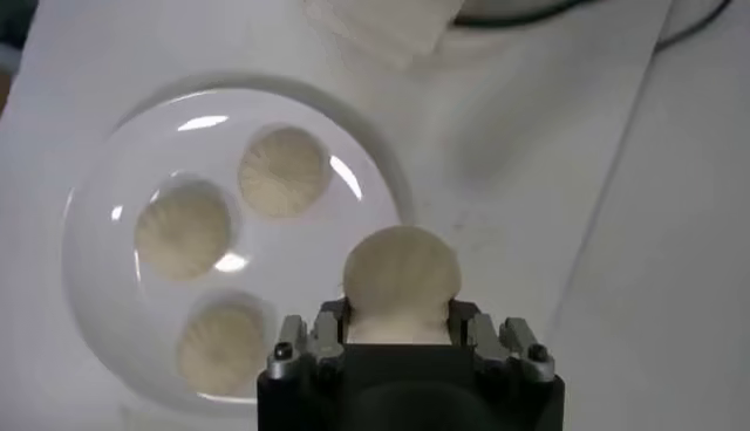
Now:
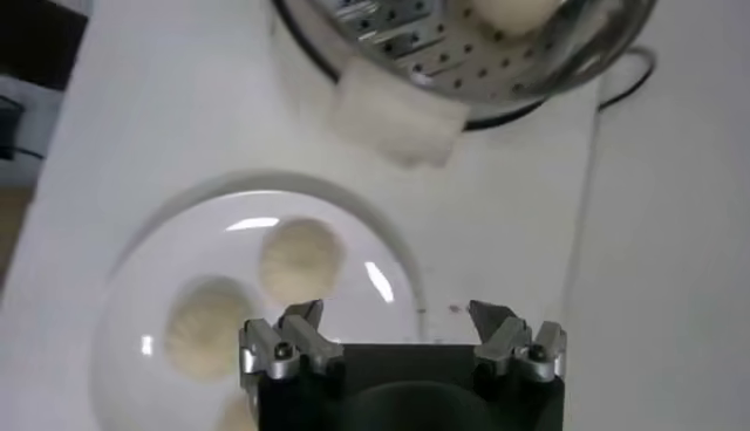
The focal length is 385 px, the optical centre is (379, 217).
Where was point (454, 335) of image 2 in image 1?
hidden
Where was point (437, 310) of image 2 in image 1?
hidden
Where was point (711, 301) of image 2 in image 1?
[668, 317]
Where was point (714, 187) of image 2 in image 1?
[710, 207]
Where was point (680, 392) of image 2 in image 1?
[607, 392]
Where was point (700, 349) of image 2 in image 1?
[640, 359]
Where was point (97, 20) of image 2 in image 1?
out of view
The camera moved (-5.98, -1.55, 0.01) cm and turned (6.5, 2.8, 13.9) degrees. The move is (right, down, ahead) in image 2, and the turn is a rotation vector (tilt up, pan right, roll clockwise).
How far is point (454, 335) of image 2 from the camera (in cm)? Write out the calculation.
In image 1: hidden, so can't triangulate
Depth ≈ 44.1 cm
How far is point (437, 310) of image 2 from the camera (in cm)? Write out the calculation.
In image 1: hidden, so can't triangulate
Depth ≈ 43.6 cm
